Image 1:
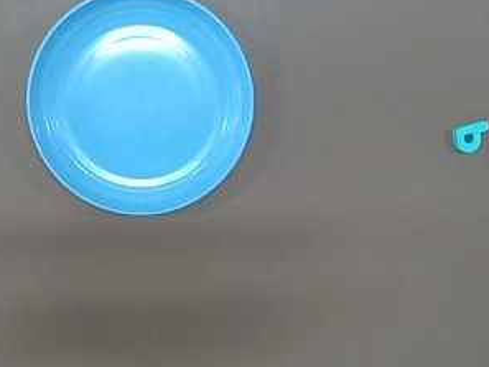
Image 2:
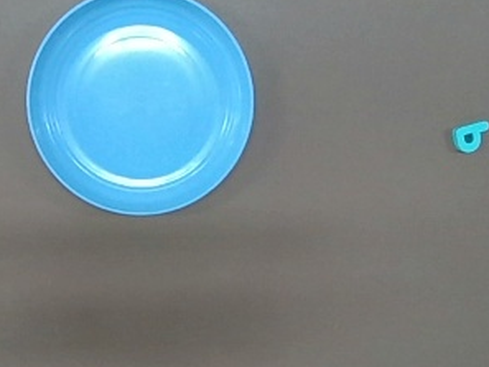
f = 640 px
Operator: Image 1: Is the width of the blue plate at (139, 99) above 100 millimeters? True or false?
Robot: True
